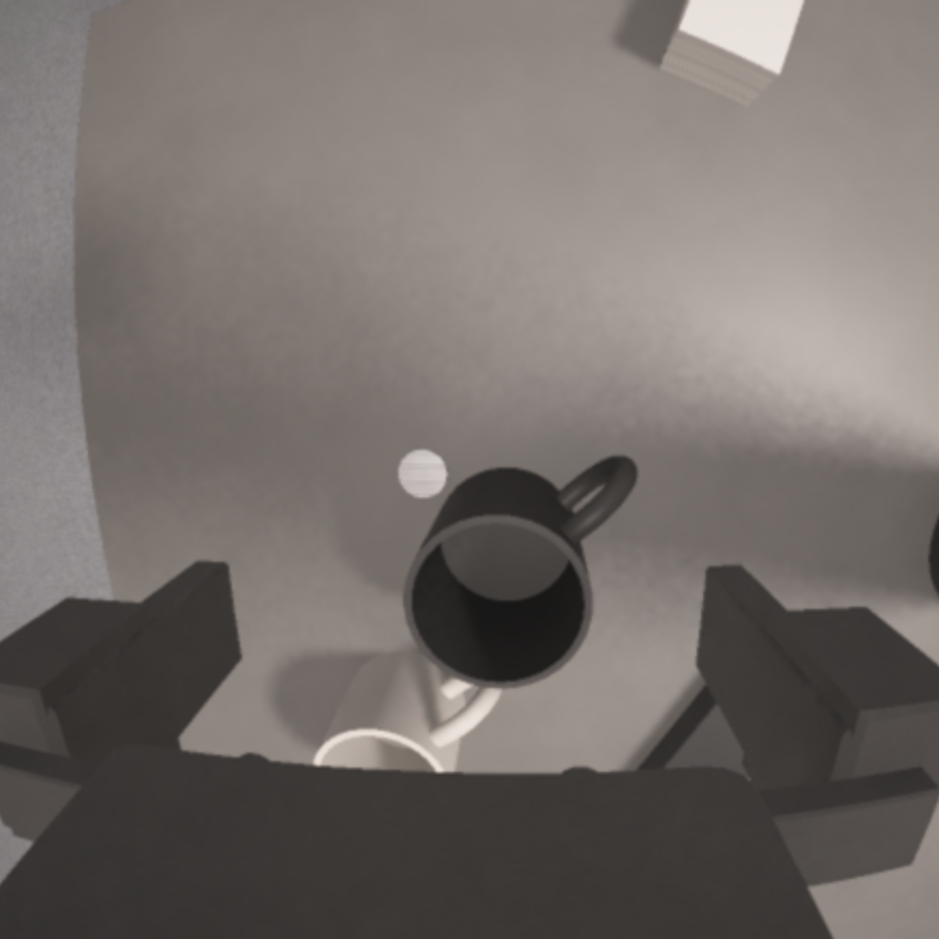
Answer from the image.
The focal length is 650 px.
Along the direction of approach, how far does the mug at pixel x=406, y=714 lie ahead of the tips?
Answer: 12.7 cm
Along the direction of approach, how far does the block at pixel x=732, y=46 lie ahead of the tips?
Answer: 12.7 cm
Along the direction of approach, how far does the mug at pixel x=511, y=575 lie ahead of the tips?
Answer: 17.9 cm
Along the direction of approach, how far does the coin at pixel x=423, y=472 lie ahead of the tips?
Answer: 18.1 cm
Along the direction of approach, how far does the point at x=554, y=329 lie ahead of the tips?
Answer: 17.9 cm
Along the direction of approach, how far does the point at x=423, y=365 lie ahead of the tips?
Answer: 18.2 cm
